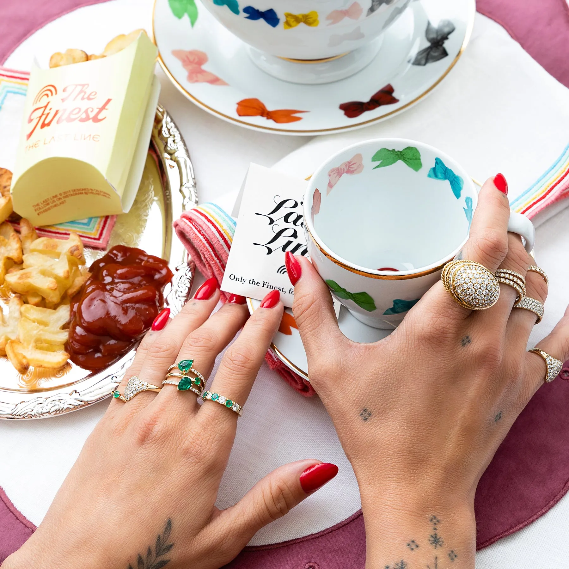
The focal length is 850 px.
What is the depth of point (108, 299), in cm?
45.3
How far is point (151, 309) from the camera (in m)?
0.47
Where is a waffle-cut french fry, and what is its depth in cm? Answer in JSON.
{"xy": [33, 357], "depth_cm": 45.7}
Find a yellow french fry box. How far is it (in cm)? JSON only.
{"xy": [86, 136], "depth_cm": 47.0}
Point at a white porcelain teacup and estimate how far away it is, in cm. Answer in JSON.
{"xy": [389, 223], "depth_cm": 45.8}
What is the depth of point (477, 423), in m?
0.39
